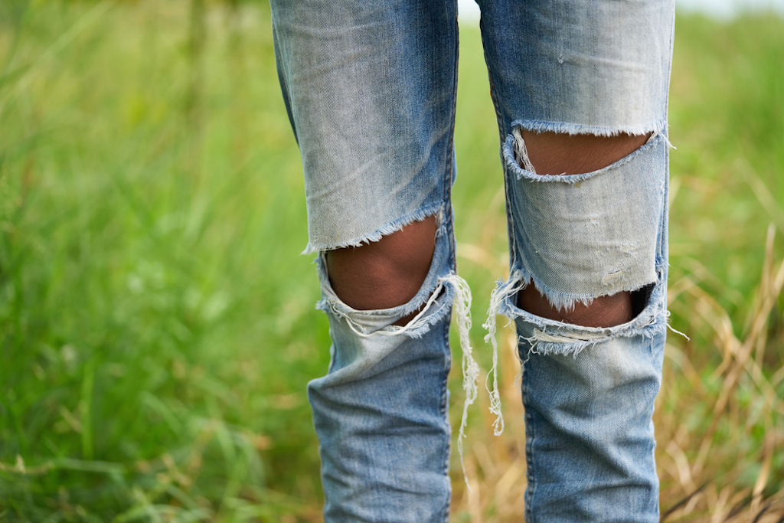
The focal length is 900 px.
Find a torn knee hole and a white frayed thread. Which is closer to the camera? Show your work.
Torn knee hole: pixel (572, 151), depth ~ 83.4 cm
White frayed thread: pixel (467, 354), depth ~ 98.2 cm
Depths: 83.4 < 98.2
Answer: torn knee hole
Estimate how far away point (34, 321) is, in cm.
128.9
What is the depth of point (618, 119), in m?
0.805
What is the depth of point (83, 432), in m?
1.255
